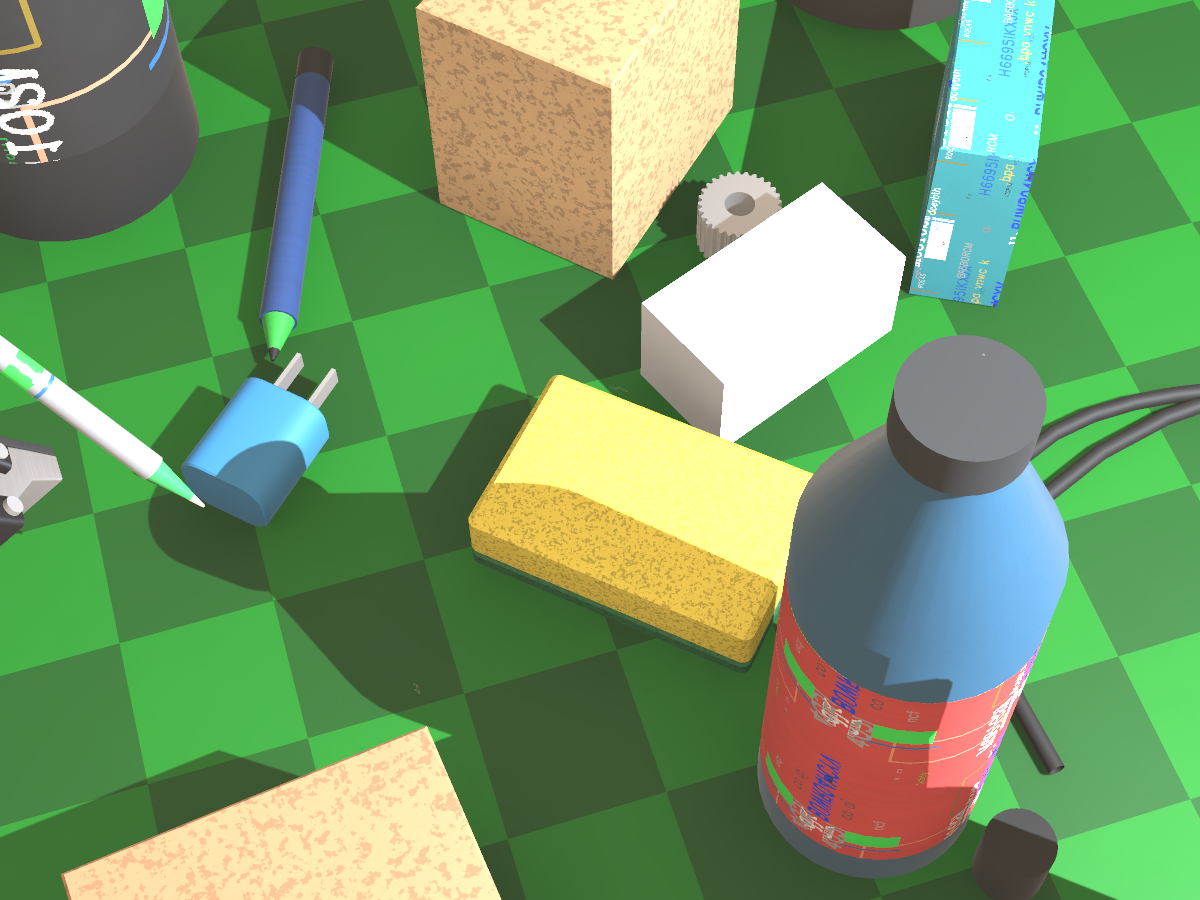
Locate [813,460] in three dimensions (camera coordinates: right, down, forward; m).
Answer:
(0.066, 0.003, 0.601)

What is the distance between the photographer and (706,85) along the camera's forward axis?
64.0 centimetres

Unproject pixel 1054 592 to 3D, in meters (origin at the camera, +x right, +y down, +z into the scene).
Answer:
(0.099, 0.031, 0.422)

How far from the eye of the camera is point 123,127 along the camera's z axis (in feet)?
2.034

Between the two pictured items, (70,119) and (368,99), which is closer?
(70,119)

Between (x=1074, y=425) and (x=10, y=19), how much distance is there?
1.119 ft

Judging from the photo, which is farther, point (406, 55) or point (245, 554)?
point (406, 55)

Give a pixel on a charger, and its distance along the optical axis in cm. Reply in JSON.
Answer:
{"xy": [259, 446], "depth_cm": 57.9}

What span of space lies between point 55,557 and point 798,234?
24.7 cm

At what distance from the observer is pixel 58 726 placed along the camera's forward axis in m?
0.557

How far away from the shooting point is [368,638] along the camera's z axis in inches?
22.47

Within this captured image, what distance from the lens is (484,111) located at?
601 mm

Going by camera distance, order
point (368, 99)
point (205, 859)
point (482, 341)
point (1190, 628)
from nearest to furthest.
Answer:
point (205, 859), point (1190, 628), point (482, 341), point (368, 99)

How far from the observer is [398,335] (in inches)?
24.73

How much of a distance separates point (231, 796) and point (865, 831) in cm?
17.7

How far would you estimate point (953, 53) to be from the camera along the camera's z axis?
1.945ft

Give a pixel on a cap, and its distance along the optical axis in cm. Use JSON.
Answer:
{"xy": [1014, 855], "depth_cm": 51.2}

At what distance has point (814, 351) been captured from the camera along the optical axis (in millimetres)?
598

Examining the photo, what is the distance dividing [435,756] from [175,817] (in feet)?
0.343
